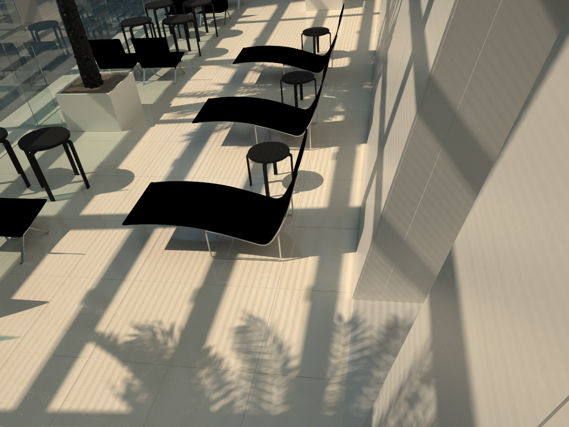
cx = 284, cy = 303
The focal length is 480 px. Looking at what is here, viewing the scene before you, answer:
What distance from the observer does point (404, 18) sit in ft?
19.3

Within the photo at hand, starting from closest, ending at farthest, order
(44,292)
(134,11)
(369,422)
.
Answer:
1. (369,422)
2. (44,292)
3. (134,11)

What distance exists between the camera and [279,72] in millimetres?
9893

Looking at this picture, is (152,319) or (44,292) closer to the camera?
(152,319)

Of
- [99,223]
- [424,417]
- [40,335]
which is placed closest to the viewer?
[424,417]

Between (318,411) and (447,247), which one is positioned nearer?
(318,411)

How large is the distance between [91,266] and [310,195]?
114 inches

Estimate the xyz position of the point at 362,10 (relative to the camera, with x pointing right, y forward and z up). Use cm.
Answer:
(206, 1279, 774)

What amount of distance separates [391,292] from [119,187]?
172 inches

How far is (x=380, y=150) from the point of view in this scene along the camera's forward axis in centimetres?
527

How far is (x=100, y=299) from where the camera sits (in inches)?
207

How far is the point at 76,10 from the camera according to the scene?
25.0 ft

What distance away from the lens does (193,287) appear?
17.3 feet

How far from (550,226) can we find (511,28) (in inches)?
101

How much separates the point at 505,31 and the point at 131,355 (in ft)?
13.0

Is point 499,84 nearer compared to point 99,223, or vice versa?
point 499,84

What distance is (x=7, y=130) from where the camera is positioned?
8.10 m

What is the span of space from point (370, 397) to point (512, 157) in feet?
9.31

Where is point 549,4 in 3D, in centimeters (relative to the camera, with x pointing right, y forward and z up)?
(163, 298, 184)

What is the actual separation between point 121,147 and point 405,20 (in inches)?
187

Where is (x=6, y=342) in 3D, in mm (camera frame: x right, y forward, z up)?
(-2803, 4892, -394)

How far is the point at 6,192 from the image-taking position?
7146mm

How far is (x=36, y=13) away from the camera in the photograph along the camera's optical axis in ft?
28.2
